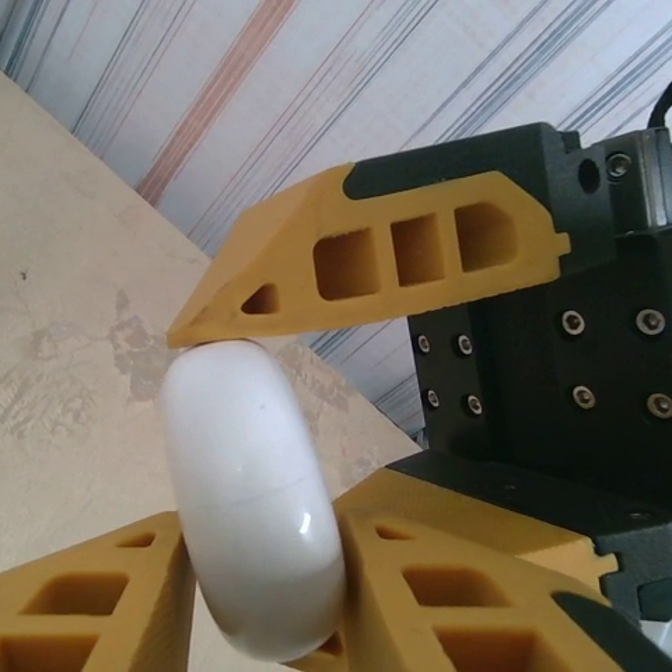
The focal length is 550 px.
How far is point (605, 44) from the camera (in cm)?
49.6
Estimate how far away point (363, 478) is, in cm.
55.3
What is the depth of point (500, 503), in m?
0.115
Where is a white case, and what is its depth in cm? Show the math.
Position in the image: (242, 464)
Edges: (181, 520), (326, 482)
Size in pixels = √((326 - 181)² + (520 - 482)²) = 150 px
Actual size ≈ 2.0 cm
Distance from the camera = focal length × actual size / size in pixels = 550 × 2.0 / 150 = 7.3 cm
